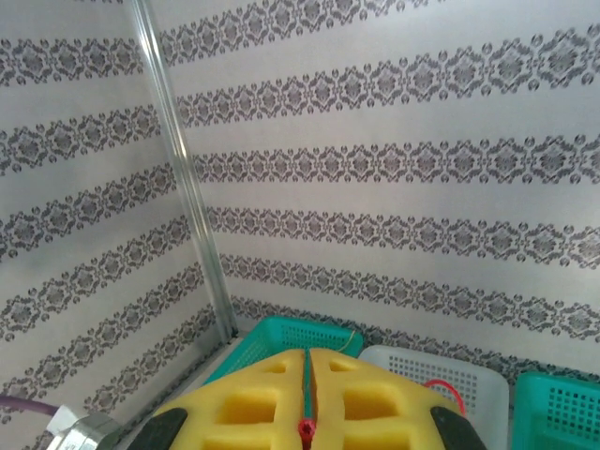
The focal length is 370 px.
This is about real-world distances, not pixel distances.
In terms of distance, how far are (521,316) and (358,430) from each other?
70.6 centimetres

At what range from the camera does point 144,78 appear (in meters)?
0.807

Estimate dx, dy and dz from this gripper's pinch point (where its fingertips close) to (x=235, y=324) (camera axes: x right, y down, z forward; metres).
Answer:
(-0.191, 0.247, 0.993)

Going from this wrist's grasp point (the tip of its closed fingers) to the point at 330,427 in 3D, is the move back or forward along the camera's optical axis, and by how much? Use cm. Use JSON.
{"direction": "back", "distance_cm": 3.5}

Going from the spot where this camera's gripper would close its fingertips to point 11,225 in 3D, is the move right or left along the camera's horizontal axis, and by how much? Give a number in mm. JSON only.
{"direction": "left", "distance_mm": 494}

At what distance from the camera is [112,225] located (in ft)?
2.546

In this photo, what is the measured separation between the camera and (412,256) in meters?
0.708

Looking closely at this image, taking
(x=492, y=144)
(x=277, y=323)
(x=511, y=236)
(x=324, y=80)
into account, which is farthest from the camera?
(x=277, y=323)

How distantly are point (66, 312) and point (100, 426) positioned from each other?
0.545 metres

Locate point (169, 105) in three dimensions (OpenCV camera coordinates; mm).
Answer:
(-301, -284, 844)

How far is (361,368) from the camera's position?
79 millimetres

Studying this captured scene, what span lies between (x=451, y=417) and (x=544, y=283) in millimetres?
660

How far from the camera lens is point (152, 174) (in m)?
0.845

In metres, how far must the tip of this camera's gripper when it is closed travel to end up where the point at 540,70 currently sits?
0.578

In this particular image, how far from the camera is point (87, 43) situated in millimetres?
700

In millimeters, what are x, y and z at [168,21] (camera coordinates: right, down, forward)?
(-280, -440, 774)

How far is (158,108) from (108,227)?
0.960 feet

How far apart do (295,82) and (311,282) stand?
44.2 centimetres

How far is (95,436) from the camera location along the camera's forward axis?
0.835 ft

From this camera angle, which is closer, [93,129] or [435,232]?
[435,232]

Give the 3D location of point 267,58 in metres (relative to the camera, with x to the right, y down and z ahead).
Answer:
(-0.062, -0.323, 0.696)

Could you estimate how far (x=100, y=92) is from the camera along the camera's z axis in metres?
0.731

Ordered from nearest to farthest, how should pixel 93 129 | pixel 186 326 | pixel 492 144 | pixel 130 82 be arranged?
pixel 492 144 → pixel 93 129 → pixel 130 82 → pixel 186 326

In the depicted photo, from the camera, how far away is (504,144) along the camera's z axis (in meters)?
0.553

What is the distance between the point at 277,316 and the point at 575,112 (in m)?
0.703

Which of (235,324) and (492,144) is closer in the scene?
(492,144)
